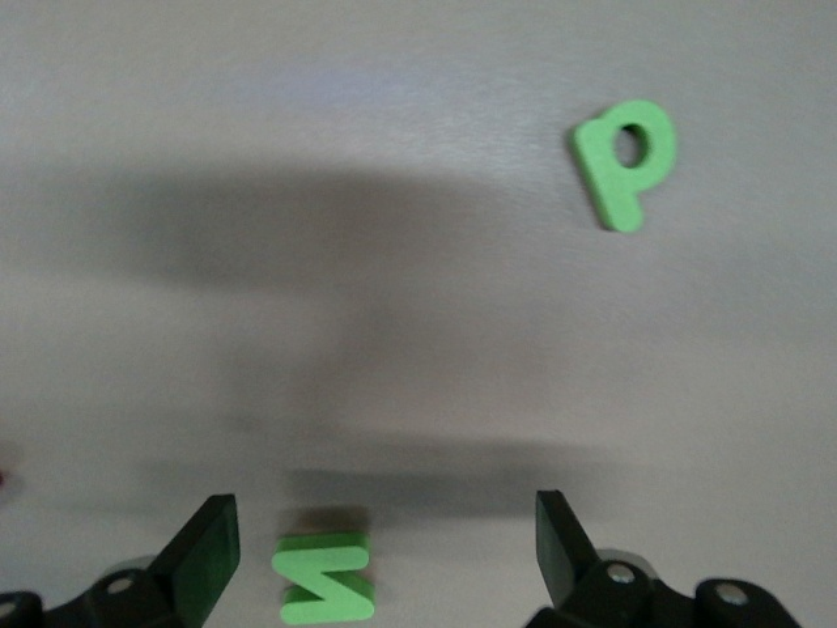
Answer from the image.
Question: lateral offset of the green zigzag letter near (324, 580) from the gripper fingers? Round it.
Answer: Roughly 0.02 m left for the green zigzag letter near (324, 580).

Question: To point directly at the green zigzag letter near (324, 580), which way does the arm need to shift in the wrist camera view, upward or downward?
Answer: Nudge it down.

